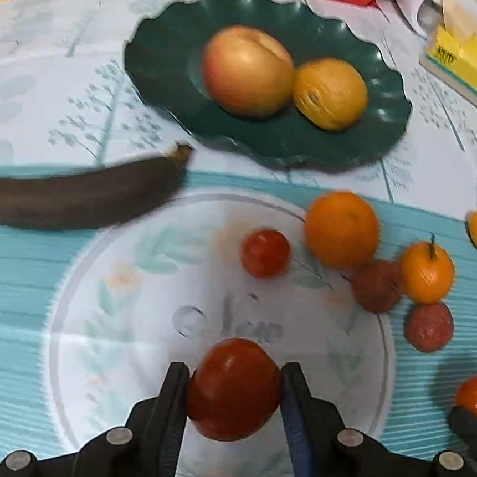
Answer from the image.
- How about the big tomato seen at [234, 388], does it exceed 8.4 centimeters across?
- no
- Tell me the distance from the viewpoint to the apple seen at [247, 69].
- 17 centimeters
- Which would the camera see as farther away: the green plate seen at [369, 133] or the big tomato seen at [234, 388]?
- the green plate
